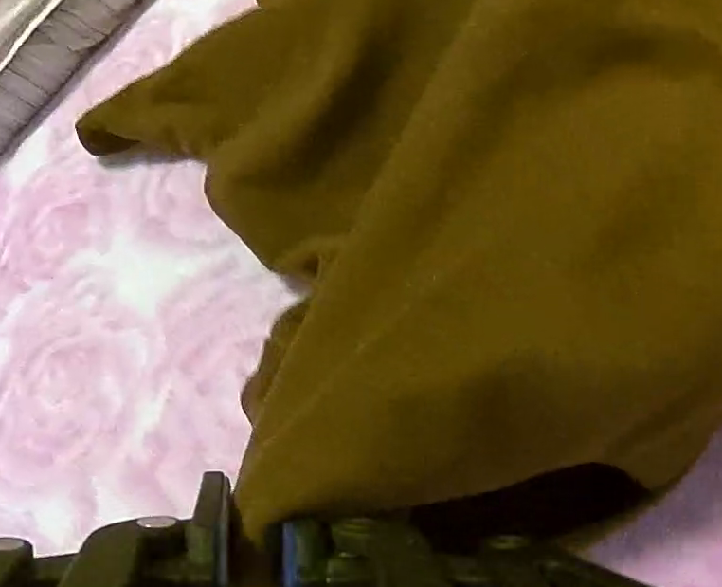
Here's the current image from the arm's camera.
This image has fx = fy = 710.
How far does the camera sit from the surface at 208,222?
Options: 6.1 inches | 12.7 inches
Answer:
12.7 inches
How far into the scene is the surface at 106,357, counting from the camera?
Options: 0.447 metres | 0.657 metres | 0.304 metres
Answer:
0.304 metres
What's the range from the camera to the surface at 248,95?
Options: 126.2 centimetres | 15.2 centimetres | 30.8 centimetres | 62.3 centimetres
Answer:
30.8 centimetres
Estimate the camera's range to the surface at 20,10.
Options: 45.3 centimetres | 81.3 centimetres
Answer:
45.3 centimetres
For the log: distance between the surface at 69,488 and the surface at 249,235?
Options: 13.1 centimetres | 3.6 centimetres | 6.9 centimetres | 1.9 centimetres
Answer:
13.1 centimetres
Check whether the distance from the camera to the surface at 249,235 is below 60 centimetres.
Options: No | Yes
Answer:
Yes
